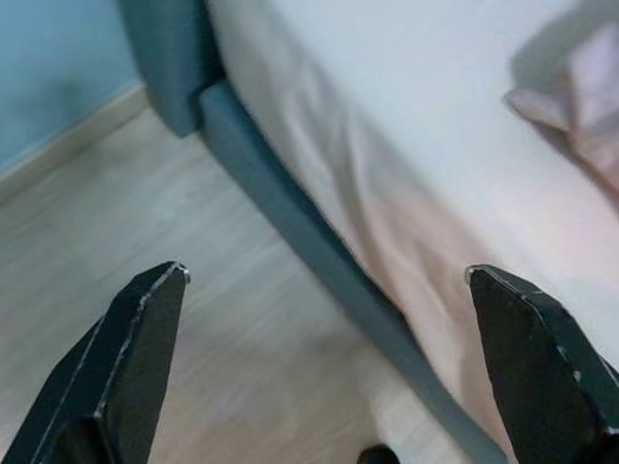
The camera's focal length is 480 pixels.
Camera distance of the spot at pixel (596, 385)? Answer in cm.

7.3 centimetres

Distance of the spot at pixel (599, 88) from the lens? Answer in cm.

31.1 centimetres

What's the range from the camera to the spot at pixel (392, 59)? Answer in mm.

368 millimetres

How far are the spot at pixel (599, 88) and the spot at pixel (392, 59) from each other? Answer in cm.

14.3 centimetres

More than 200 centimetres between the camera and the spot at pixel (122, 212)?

Nope

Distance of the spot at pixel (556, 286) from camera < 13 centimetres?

Nope

